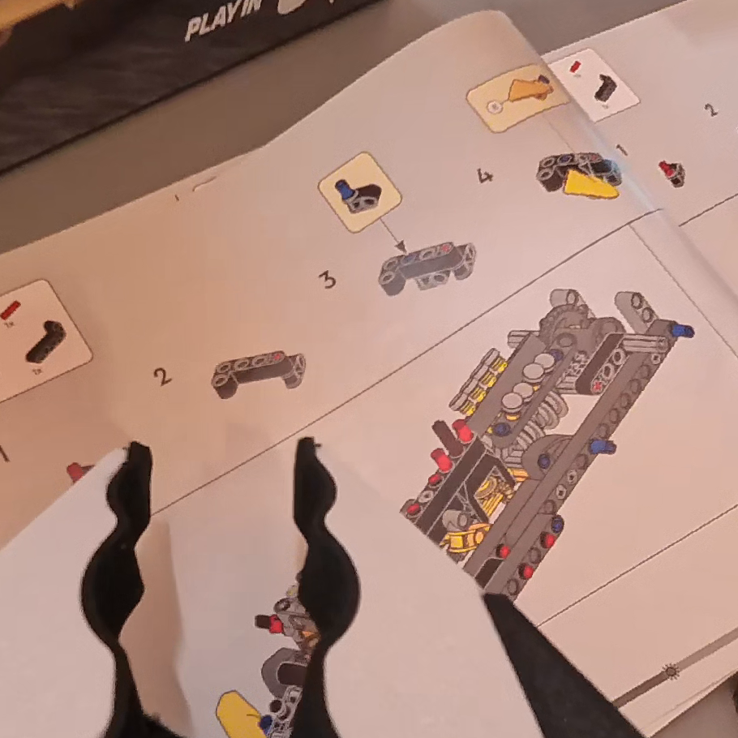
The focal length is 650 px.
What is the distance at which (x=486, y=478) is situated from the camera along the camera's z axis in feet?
0.611

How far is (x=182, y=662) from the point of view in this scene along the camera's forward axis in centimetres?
14.5

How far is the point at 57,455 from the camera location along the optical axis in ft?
0.527

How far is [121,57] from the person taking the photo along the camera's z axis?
203mm

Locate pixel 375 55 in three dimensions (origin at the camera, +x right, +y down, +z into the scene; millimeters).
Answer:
(-3, -104, 271)

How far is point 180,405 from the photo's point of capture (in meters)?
0.179

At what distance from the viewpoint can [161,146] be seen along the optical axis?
22.1 cm

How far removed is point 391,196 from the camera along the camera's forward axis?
0.697 ft

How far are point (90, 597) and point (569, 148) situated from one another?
192mm

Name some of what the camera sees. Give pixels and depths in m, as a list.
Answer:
- open instruction booklet (293, 298): 0.200 m

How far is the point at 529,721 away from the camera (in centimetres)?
7.3

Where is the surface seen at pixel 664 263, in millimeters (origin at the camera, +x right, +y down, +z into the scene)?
(77, -23, 215)
